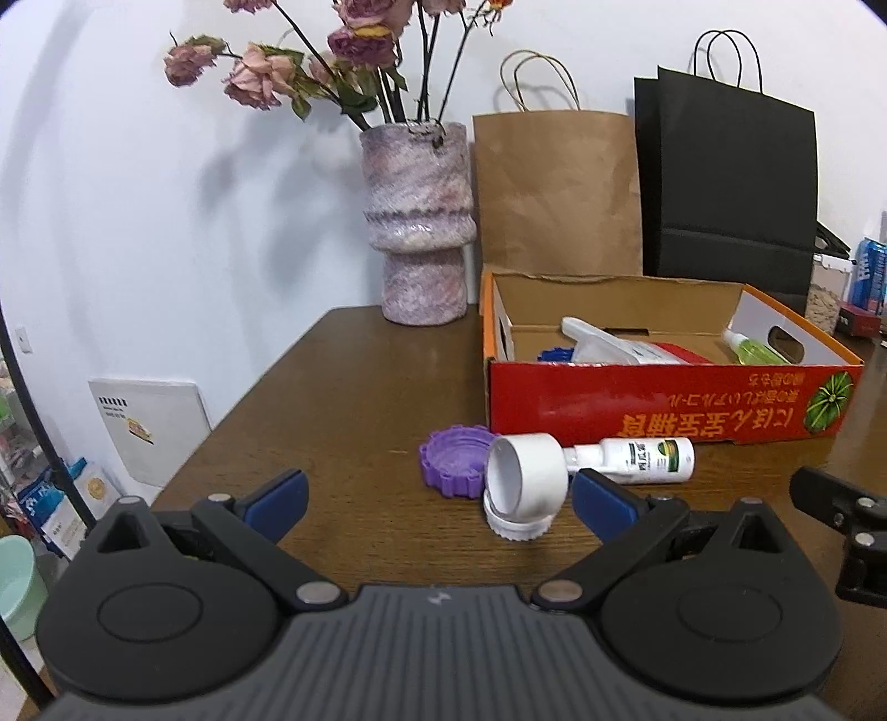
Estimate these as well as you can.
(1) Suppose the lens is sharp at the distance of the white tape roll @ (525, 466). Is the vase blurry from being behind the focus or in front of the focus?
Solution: Behind the focus.
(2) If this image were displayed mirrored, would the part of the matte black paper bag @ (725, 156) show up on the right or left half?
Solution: Left.
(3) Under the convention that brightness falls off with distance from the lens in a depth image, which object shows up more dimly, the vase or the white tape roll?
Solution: The vase.
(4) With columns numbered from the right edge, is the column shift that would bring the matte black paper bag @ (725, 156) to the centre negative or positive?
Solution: Positive.
